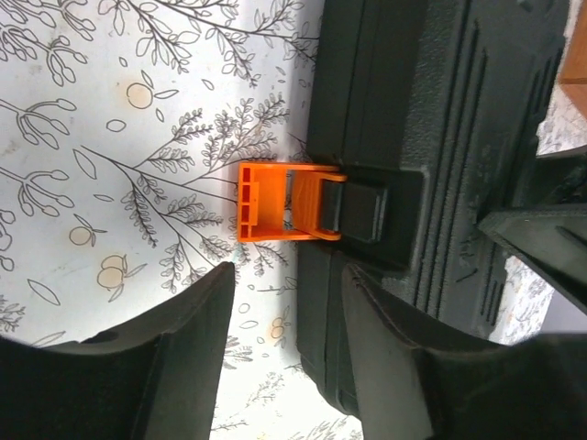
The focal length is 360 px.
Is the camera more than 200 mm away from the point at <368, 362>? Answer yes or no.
No
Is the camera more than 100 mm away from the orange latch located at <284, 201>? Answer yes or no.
Yes
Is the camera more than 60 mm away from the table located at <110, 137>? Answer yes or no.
Yes
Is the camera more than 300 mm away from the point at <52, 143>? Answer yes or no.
No
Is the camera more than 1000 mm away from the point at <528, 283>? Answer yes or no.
No
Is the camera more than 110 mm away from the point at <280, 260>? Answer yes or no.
Yes
